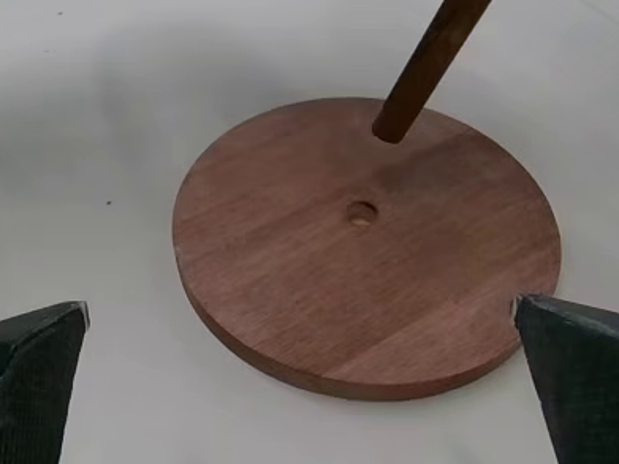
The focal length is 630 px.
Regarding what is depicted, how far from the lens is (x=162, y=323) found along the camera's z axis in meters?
0.213

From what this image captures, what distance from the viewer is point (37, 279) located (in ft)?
0.728

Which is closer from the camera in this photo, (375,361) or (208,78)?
(375,361)

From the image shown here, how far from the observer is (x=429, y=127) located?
0.268 meters

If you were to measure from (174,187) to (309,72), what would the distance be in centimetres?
10.0

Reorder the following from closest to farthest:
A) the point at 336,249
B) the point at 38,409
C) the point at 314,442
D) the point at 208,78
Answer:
the point at 38,409
the point at 314,442
the point at 336,249
the point at 208,78

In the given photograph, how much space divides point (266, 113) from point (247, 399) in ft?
0.420

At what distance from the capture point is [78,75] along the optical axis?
12.07 inches

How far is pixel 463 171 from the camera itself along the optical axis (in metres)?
0.252

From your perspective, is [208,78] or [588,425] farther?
[208,78]

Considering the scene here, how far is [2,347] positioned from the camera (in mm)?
71

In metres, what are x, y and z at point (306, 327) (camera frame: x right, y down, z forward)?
(-0.001, 0.031, 0.202)

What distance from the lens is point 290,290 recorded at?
0.211 m

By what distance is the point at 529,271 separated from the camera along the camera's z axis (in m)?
0.222

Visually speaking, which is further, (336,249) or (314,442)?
(336,249)

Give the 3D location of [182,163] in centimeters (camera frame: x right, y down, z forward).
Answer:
(-5.5, -2.9, 26.7)

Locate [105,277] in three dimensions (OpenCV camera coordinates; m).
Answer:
(-0.076, 0.017, 0.225)

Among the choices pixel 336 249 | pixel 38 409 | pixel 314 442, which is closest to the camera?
pixel 38 409

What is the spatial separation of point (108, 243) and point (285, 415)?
0.098 m

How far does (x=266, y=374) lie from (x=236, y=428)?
0.83 inches

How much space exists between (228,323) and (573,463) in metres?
0.130

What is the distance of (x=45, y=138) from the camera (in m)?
0.274

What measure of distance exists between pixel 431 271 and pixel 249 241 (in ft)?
0.210
